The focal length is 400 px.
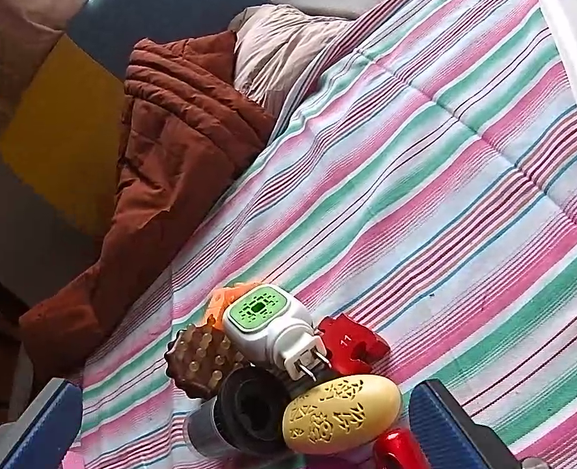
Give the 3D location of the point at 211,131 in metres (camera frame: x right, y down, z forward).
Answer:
(-0.089, -0.122, 0.454)

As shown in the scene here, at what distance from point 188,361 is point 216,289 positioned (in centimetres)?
8.1

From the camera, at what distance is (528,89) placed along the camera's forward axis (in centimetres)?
23.6

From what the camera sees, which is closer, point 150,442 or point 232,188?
point 150,442

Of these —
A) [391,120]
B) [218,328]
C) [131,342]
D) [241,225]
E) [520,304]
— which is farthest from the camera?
[131,342]

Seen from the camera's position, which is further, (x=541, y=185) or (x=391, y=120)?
(x=391, y=120)

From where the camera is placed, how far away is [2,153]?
845mm

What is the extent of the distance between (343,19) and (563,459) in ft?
1.873

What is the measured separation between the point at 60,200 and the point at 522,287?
101.7 cm

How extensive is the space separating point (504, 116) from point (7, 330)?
1.767 metres

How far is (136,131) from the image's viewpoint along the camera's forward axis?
0.520 meters

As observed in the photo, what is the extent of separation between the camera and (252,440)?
20.6cm

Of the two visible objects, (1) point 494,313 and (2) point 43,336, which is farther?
(2) point 43,336

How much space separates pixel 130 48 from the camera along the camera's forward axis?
78.4 cm

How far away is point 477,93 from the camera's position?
26.9 cm

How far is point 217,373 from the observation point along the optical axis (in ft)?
0.833

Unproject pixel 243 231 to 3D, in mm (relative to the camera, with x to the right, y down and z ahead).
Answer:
(-42, -2, 378)

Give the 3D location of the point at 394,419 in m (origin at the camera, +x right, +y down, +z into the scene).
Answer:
(0.054, 0.090, 0.177)

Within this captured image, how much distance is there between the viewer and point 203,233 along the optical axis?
1.446 feet

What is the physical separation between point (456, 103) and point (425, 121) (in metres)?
0.030

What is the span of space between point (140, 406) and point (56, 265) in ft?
2.679

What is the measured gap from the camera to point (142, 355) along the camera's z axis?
1.304ft

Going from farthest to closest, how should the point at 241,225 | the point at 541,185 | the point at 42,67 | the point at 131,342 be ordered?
the point at 42,67
the point at 131,342
the point at 241,225
the point at 541,185
